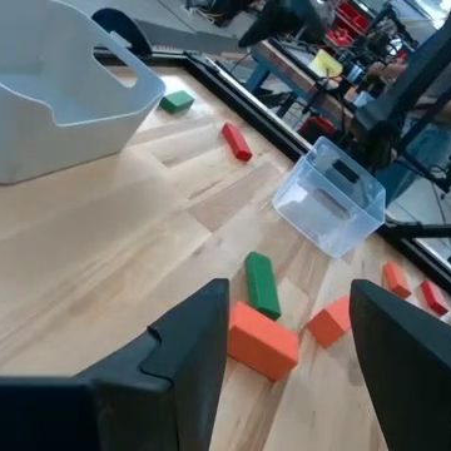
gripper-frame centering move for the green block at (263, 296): 0.7cm to the left; 12.9cm down
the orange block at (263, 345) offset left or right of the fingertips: 0.8cm to the left
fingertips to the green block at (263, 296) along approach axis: 23.2cm
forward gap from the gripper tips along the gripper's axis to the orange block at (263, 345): 16.1cm
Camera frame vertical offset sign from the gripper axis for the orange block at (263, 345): down
